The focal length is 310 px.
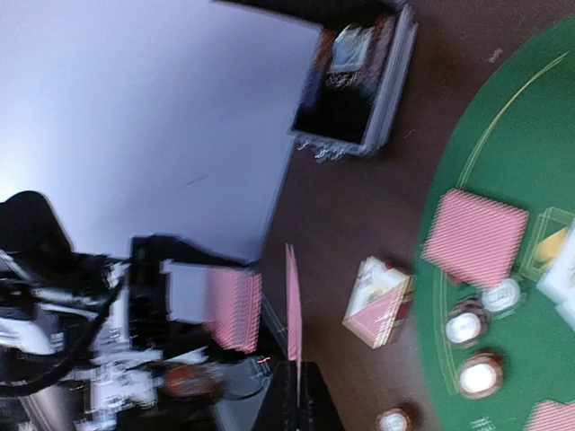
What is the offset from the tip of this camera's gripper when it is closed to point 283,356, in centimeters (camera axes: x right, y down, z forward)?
(-1.6, 18.6, 38.0)

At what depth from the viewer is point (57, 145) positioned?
0.450 metres

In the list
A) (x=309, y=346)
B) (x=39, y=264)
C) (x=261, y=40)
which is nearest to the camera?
(x=39, y=264)

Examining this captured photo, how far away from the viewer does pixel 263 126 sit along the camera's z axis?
2.052 ft

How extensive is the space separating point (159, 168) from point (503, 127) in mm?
575

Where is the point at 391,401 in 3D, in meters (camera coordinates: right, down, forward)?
(0.116, 0.219, 0.296)

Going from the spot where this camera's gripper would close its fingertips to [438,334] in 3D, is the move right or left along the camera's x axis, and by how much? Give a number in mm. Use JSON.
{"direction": "right", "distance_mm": 146}

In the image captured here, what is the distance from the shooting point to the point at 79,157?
0.482 meters

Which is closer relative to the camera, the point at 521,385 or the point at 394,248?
the point at 521,385

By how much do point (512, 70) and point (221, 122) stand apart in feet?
1.679

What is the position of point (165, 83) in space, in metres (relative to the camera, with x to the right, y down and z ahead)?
(-0.236, -0.244, 0.501)

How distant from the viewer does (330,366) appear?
15.22 inches

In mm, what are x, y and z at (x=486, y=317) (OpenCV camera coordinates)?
(178, 95, 228)

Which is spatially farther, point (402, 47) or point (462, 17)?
point (402, 47)

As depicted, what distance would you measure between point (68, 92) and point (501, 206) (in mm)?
661

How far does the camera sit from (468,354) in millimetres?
235

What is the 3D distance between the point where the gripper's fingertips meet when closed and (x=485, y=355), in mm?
231

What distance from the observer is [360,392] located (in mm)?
334

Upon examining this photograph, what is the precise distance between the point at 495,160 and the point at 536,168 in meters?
0.043

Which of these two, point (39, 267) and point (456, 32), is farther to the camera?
point (456, 32)

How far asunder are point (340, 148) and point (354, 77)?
106mm

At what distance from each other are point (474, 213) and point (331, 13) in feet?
1.177

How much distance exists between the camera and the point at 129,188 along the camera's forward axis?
556 millimetres

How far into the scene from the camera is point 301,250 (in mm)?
478

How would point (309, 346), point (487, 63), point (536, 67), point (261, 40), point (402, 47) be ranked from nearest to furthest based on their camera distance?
point (536, 67) < point (487, 63) < point (402, 47) < point (309, 346) < point (261, 40)

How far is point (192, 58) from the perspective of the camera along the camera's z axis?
50.3cm

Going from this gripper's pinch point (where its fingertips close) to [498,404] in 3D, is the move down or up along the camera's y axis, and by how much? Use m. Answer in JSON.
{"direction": "down", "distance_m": 0.120}
